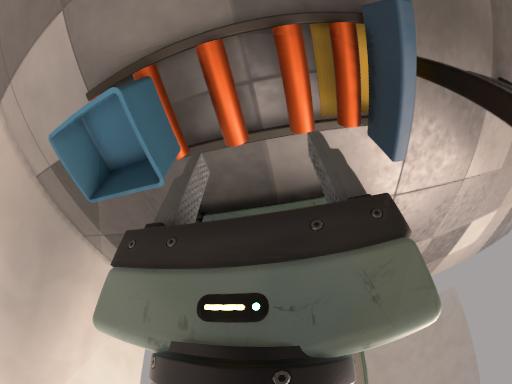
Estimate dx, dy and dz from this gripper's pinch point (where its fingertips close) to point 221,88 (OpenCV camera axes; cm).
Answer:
(-6.9, -18.0, 21.6)

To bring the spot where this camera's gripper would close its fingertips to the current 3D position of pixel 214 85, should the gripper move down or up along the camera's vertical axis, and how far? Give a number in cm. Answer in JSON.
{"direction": "up", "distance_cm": 18.6}

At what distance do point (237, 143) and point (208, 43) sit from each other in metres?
0.231

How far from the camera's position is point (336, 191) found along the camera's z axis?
0.087 m

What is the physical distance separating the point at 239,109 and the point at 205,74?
0.354 feet

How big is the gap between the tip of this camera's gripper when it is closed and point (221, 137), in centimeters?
40.5

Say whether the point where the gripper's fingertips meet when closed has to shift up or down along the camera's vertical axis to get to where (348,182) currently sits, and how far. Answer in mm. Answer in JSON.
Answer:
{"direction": "down", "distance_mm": 25}

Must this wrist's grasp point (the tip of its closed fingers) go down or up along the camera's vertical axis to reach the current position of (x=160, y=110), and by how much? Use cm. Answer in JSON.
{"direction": "up", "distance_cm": 14.2}

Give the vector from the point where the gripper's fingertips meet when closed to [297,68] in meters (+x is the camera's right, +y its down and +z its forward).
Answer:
(0.082, -0.212, 0.187)

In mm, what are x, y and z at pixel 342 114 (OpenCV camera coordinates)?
(198, -178, 408)

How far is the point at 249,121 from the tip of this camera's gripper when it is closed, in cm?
41.5

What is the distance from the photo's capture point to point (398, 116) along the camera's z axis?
0.300 m

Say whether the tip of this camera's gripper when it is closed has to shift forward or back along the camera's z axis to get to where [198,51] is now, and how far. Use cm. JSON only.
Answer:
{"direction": "forward", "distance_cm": 16.8}

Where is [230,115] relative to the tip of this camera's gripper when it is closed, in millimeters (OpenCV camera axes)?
(-54, -134, 256)

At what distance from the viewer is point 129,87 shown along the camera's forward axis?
0.266m

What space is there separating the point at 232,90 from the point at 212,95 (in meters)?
0.043

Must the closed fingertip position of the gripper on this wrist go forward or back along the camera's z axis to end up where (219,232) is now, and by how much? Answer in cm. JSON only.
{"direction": "back", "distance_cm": 8.4}

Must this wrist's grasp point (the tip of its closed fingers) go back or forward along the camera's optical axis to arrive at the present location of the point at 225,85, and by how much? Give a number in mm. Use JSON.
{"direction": "forward", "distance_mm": 214}

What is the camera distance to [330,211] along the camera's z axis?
62 mm

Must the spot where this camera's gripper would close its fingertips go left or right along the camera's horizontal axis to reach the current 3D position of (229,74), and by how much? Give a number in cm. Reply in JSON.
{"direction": "left", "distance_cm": 5.4}
